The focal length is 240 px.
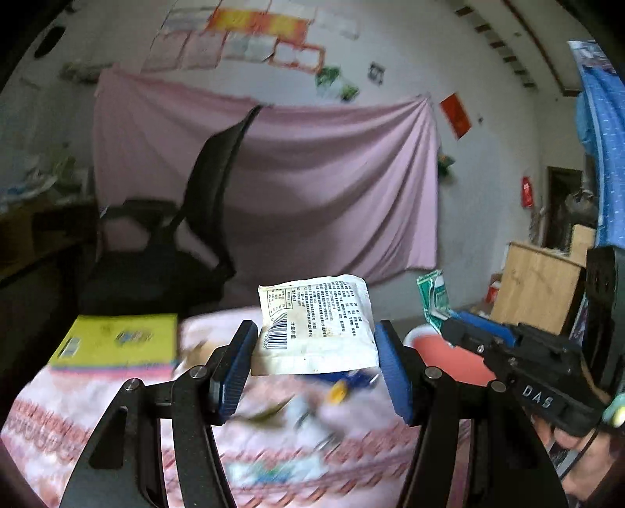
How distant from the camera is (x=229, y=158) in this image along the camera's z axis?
520mm

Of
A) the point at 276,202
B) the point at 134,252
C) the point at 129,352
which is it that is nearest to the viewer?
the point at 129,352

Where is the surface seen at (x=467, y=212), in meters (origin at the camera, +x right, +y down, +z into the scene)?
(1.221, -0.411, 1.596)

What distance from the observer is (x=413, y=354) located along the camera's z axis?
0.279 ft

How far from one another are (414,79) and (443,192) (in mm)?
830

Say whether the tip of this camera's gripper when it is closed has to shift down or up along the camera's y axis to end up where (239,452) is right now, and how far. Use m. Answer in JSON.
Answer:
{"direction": "down", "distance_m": 0.123}

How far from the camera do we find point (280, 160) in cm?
98.9

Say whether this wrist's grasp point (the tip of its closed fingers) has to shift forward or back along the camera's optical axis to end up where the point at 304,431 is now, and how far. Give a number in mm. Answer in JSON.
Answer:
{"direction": "forward", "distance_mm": 51}

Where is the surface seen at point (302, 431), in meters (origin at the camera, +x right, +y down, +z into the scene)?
(-0.011, 0.154, 0.182)

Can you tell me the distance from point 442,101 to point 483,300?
1927 millimetres

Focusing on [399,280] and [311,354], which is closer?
[311,354]

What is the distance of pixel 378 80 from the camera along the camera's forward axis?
3.564 ft

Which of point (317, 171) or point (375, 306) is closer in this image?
point (317, 171)

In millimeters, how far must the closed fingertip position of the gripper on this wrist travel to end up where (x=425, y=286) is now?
93

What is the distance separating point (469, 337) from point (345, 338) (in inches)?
3.76

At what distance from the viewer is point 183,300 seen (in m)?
0.48

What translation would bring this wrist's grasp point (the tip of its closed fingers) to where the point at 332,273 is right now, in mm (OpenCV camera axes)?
(96, 12, 1087)

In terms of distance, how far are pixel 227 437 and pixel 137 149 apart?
1060 millimetres

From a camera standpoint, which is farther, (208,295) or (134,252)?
(134,252)

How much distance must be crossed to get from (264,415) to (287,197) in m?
0.96

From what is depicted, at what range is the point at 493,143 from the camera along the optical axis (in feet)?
5.25

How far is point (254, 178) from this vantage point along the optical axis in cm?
96.7

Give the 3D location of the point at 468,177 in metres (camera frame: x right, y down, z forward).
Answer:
(1.227, -0.682, 1.527)

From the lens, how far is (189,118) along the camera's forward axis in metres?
0.77

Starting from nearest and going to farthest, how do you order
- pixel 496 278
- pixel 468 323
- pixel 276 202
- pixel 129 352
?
pixel 468 323 → pixel 129 352 → pixel 276 202 → pixel 496 278

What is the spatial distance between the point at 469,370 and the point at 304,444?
1.575 feet

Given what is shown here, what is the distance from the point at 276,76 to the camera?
2.979 ft
